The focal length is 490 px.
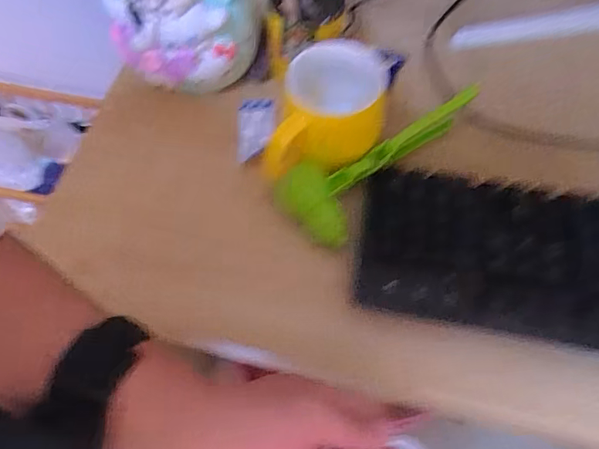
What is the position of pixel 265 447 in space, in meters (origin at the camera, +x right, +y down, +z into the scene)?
(-0.018, 0.117, 0.256)

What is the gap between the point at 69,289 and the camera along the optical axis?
0.972 ft

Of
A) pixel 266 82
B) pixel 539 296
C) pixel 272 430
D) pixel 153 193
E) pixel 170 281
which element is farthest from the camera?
pixel 266 82

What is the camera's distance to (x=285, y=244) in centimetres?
41.6

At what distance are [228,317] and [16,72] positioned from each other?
1.023 metres

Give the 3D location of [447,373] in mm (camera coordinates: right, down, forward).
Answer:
(110, 111, 373)

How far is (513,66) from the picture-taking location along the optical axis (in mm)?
529

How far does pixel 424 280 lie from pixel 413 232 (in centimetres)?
3.9

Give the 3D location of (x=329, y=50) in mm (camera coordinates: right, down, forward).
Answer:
(26, -149, 422)

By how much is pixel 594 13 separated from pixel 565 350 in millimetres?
369

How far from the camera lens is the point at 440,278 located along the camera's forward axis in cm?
36.6

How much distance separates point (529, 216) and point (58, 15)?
95.2 cm

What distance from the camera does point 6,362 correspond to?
275mm

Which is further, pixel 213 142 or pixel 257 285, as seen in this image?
pixel 213 142

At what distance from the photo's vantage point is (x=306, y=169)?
41.4 cm

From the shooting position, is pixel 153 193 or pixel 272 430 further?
pixel 153 193

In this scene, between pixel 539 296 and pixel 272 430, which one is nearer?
pixel 272 430

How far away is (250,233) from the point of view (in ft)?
1.381

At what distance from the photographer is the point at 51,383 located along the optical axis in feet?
0.822

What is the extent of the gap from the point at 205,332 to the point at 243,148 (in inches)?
7.11

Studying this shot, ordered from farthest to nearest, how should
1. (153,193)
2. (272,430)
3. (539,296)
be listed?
(153,193) → (539,296) → (272,430)

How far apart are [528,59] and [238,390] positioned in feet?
1.503

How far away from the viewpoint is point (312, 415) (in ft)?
0.876
